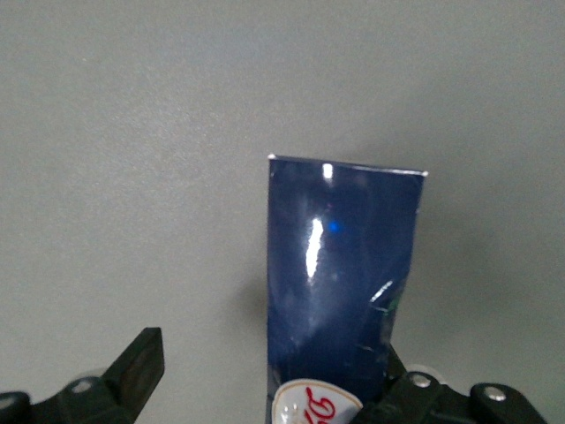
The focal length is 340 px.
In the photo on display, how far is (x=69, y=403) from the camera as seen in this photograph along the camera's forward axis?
0.314 feet

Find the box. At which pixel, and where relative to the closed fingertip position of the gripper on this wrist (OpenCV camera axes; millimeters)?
[340,275], offset (28, -35, -62)

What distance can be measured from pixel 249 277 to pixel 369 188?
12.7cm

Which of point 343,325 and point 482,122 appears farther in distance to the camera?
point 482,122

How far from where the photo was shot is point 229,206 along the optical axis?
20.5 centimetres

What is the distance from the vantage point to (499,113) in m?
0.181

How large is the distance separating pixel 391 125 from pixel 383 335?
12.2cm

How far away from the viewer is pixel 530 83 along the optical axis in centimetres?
17.7

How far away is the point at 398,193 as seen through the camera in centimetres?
9.8

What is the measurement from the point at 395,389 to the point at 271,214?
63 mm

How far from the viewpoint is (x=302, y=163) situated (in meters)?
0.100

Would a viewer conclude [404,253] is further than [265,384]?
No

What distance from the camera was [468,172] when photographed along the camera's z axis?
18.7 cm

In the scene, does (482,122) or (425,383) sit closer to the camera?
(425,383)

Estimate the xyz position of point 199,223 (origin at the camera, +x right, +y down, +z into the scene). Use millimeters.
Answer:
(-52, 4, 208)

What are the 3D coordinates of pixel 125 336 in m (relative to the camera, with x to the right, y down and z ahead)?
(-0.103, 0.077, 0.220)

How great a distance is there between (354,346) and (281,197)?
0.050m

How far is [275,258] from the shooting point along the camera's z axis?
110 mm
